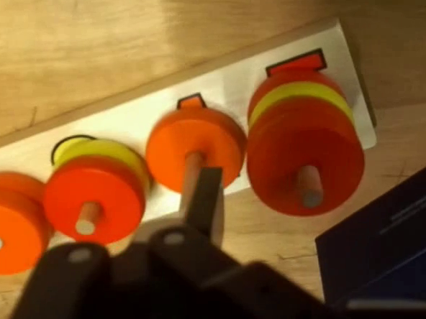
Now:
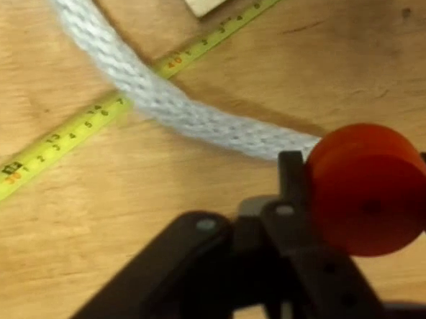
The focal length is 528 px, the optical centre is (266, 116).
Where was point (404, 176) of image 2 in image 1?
moved
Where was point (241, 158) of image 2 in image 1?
out of view
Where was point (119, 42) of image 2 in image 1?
out of view
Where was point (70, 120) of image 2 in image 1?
out of view
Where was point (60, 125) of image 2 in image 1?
out of view
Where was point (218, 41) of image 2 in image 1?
out of view
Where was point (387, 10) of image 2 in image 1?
out of view
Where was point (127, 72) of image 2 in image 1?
out of view
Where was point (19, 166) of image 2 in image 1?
out of view
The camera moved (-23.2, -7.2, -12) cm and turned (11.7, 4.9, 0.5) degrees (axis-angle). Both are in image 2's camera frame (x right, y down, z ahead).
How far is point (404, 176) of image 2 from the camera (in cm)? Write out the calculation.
Same point in image 1: it moved, so can't triangulate
Estimated depth ≈ 15.1 cm
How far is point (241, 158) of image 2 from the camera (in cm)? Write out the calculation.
Same point in image 1: out of view, so can't triangulate
Estimated depth ≈ 27.2 cm
